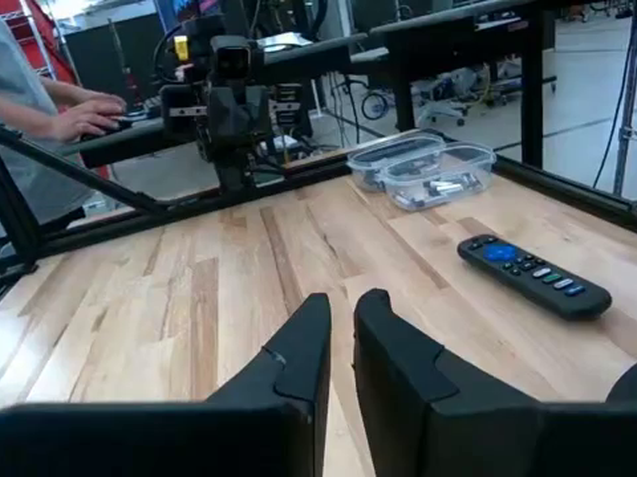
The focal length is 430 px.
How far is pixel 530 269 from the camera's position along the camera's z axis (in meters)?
0.36

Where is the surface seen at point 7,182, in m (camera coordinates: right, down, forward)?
(-0.501, -0.091, 0.663)

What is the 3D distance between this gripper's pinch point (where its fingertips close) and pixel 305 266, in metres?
0.38

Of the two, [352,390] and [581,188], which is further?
[581,188]

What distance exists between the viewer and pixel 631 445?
0.04 m

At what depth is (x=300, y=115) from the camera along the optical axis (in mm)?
595

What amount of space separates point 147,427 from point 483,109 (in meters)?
4.57

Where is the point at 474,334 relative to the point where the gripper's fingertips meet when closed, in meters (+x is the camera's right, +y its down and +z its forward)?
(0.115, 0.056, 0.227)

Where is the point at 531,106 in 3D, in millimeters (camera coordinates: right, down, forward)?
(762, -474, 1568)

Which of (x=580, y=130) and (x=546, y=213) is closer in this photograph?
(x=546, y=213)

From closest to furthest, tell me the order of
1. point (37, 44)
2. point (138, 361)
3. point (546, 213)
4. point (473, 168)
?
1. point (138, 361)
2. point (546, 213)
3. point (473, 168)
4. point (37, 44)

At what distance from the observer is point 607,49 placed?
4721mm

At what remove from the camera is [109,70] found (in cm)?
314.3

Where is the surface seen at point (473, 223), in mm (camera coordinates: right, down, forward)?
(177, -18, 502)

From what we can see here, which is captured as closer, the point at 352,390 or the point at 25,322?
the point at 352,390

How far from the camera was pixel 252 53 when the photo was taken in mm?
559

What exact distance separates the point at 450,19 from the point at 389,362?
1270mm

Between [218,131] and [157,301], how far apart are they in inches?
8.98

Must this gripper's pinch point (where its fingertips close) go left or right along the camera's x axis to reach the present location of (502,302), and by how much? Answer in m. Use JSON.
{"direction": "right", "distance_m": 0.147}

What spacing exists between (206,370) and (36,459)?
1.151 ft

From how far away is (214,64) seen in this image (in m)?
0.54

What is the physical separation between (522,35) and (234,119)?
1290 mm

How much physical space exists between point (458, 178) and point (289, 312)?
0.33 meters

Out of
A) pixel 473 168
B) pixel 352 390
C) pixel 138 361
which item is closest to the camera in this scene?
pixel 352 390

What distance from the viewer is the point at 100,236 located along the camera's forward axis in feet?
2.38

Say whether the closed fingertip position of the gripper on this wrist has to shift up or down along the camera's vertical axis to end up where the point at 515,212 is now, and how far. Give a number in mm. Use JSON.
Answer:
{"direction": "up", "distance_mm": 48}

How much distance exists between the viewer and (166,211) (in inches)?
28.85
